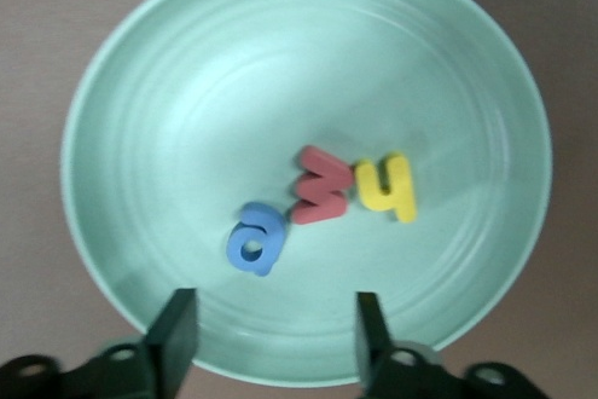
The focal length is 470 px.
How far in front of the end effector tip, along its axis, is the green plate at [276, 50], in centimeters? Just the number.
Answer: 3.8
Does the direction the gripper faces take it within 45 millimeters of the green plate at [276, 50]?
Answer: No.
